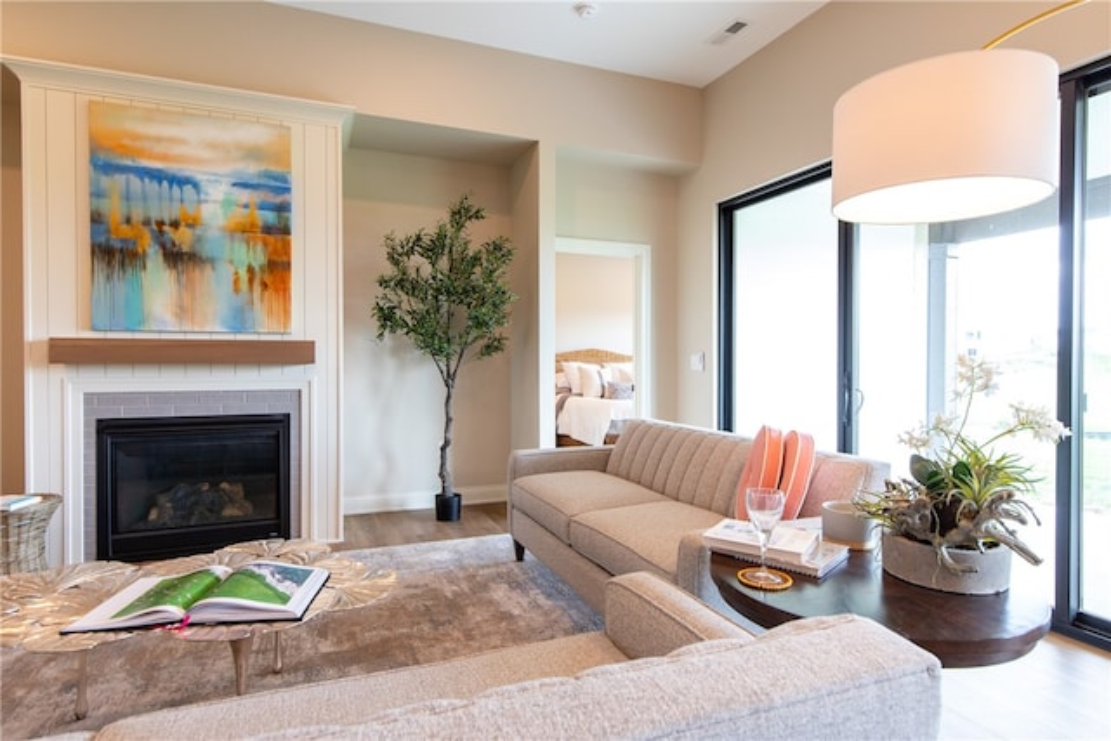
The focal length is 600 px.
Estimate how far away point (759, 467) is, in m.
2.234
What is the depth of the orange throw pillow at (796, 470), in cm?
216.6
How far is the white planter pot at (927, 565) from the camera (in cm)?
134.9
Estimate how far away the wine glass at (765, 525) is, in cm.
148.0
